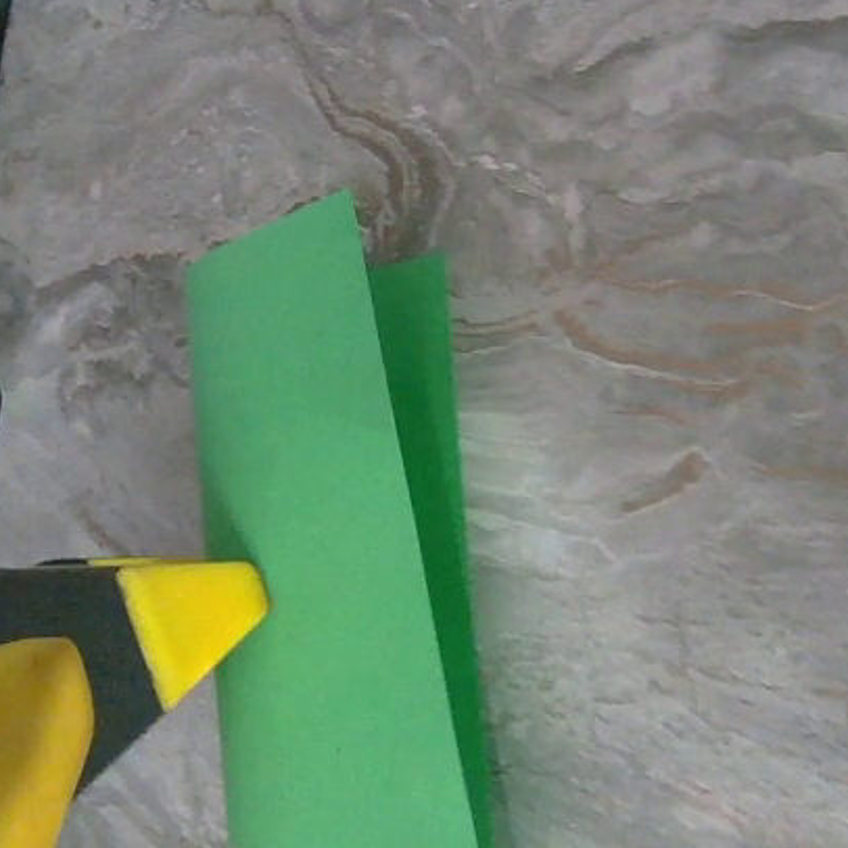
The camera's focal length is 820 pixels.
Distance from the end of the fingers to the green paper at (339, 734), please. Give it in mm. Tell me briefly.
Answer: 131 mm away.
